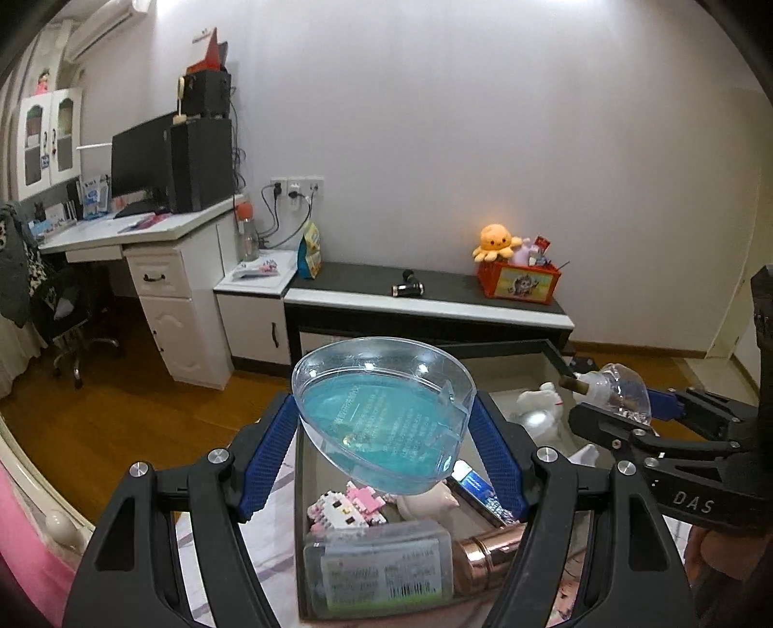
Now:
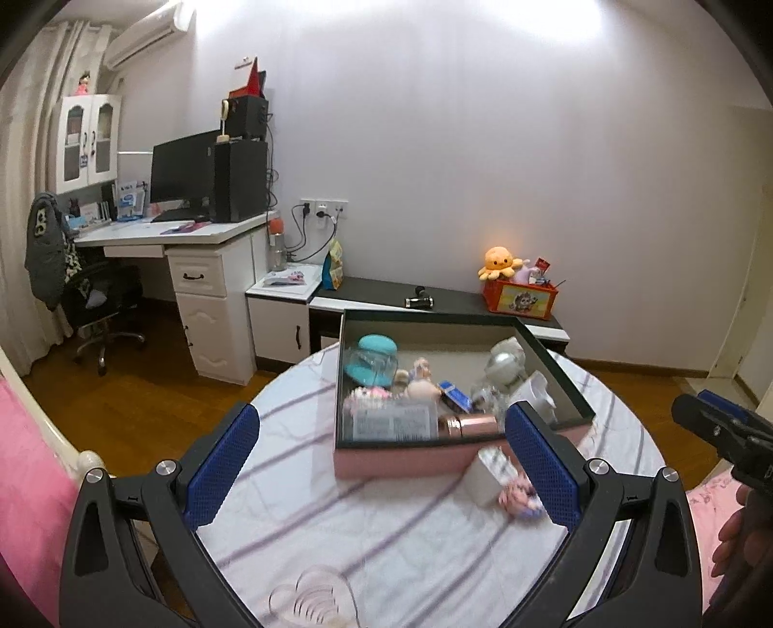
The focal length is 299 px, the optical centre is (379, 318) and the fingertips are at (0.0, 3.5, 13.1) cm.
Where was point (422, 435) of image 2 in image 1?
[430, 584]
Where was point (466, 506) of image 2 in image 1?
out of view
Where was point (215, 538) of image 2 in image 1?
out of view
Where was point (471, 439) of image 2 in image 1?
[501, 576]
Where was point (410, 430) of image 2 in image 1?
[411, 578]
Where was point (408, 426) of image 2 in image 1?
[408, 574]
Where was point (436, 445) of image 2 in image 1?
[451, 603]
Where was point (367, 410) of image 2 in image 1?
[343, 561]
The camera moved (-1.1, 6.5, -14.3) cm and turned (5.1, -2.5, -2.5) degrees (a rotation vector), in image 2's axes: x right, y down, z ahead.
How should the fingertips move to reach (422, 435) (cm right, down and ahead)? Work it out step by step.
Same point in image 1: (430, 584)
Lens distortion: too large to triangulate
Estimated depth ≈ 25.1 cm
Right of the camera ≈ 3.9 cm
Down from the camera ≈ 10.6 cm
From the fingertips = (right, down, depth) - fingertips = (3.9, 10.6, 25.1) - (0.0, 3.5, 13.1) = (3.9, 7.1, 12.0) cm
Between the fingers? no
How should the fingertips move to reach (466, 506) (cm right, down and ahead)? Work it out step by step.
Same point in image 1: out of view, so can't triangulate
Estimated depth ≈ 22.1 cm
Right of the camera ≈ 7.9 cm
Down from the camera ≈ 16.9 cm
From the fingertips = (right, down, depth) - fingertips = (7.9, 16.9, 22.1) - (0.0, 3.5, 13.1) = (7.9, 13.4, 9.0) cm
Between the fingers? no
